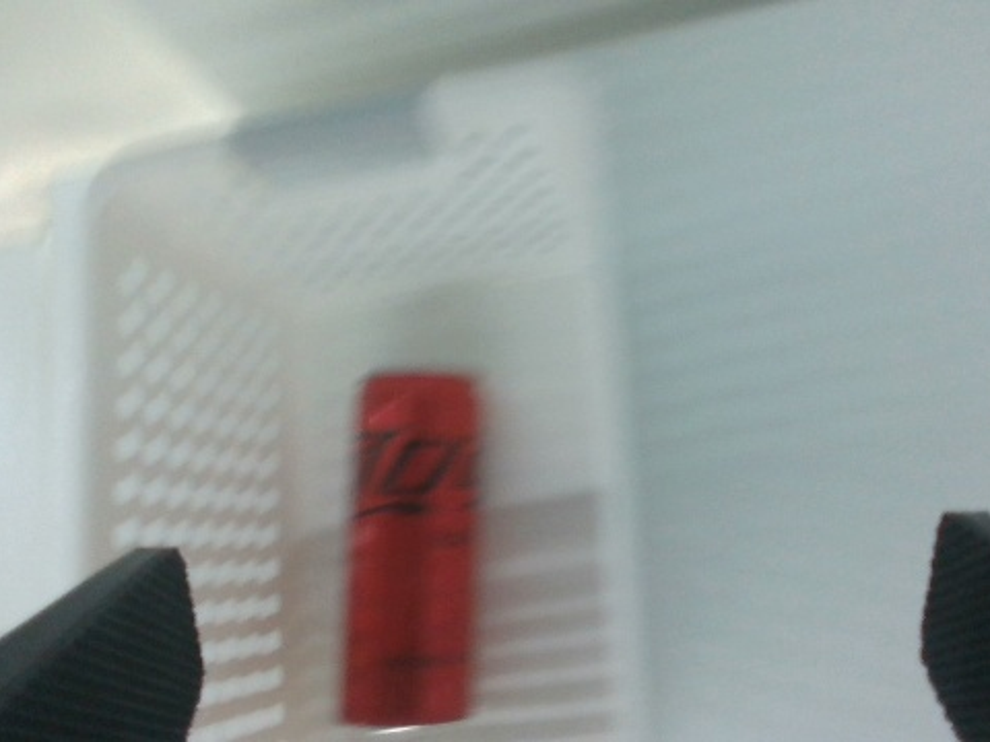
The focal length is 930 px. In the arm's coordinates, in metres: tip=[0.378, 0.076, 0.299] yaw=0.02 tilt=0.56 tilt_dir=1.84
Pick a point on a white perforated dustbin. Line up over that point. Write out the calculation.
White perforated dustbin: pixel (170, 392)
Going straight down, the gripper lands at: (645, 552)
Error right in the picture ~ -0.170 m
Error up in the picture ~ 0.066 m
Picture right, in the arm's axes = (cos(yaw), sin(yaw)) = (cos(0.02), sin(0.02)) = (1.000, 0.020)
Picture up, in the arm's axes = (-sin(yaw), cos(yaw)) = (-0.020, 1.000)
Move = error right * picture right + error up * picture up = -0.170 * (1.000, 0.020) + 0.066 * (-0.020, 1.000) = (-0.171, 0.063) m
New position = tip + move = (0.378, 0.076) + (-0.171, 0.063) = (0.207, 0.139) m
Length of the move = sqrt((-0.171)**2 + 0.063**2) = 0.182 m
Lined up already (within 0.02 m)? 0.182 >= 0.02, so no
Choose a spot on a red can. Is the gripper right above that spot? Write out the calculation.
Red can: pixel (411, 541)
Going straight down, the gripper lands at: (645, 552)
Error right in the picture ~ -0.087 m
Error up in the picture ~ 0.009 m
Picture right, in the arm's axes = (cos(yaw), sin(yaw)) = (cos(0.02), sin(0.02)) = (1.000, 0.020)
Picture up, in the arm's axes = (-sin(yaw), cos(yaw)) = (-0.020, 1.000)
Move = error right * picture right + error up * picture up = -0.087 * (1.000, 0.020) + 0.009 * (-0.020, 1.000) = (-0.087, 0.007) m
New position = tip + move = (0.378, 0.076) + (-0.087, 0.007) = (0.291, 0.083) m
Length of the move = sqrt((-0.087)**2 + 0.007**2) = 0.087 m
Lined up (within 0.02 m)? 0.087 >= 0.02, so no
